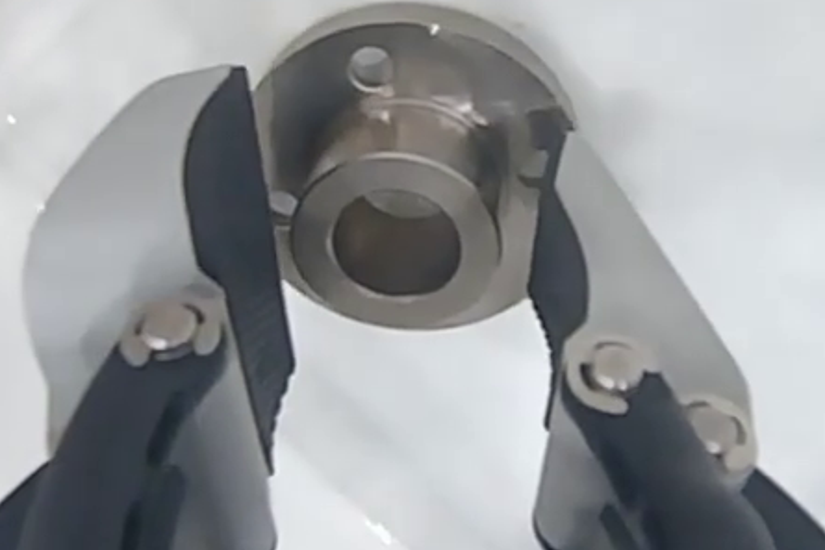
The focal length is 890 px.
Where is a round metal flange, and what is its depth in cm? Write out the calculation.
Pixel: (393, 119)
Opposite edges: (357, 320), (438, 8)
Span in the image = √((438 − 357)² + (320 − 8)²) = 322 px
Real span ≈ 5.1 cm
Distance from the camera = focal length × real span ÷ span in the image = 890 × 5.1 ÷ 322 = 14.1 cm
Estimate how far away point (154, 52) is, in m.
0.146
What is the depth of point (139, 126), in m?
0.116
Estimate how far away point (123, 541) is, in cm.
7.5
